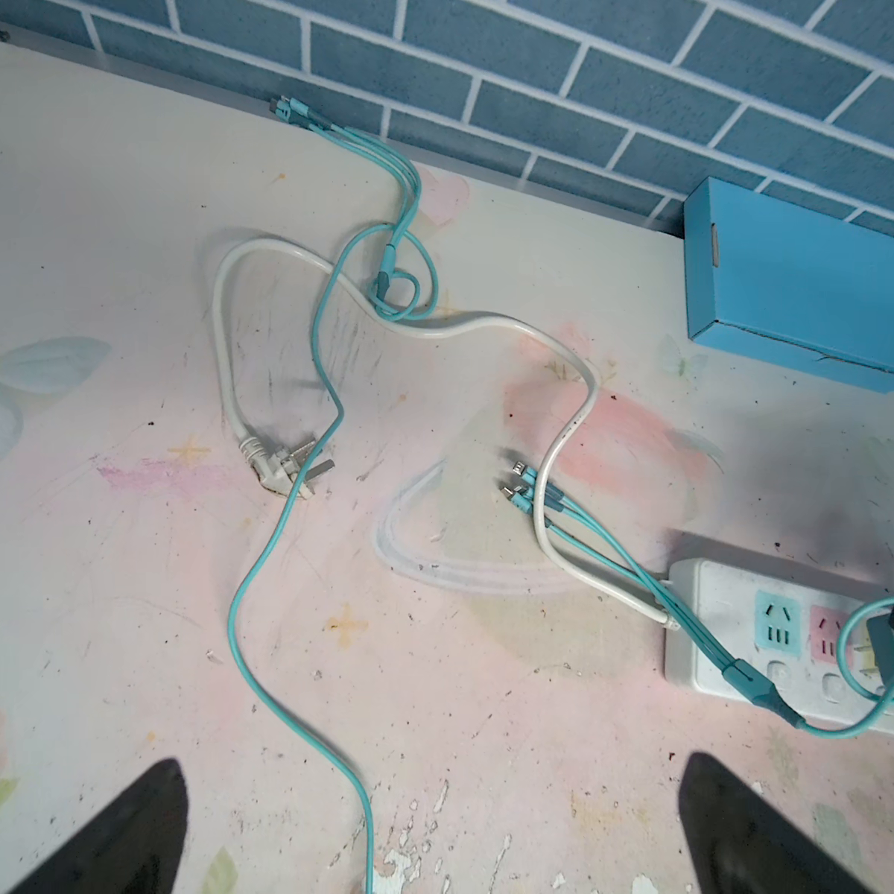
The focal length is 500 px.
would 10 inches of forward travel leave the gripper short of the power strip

no

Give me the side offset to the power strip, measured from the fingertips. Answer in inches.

right by 8.6 inches

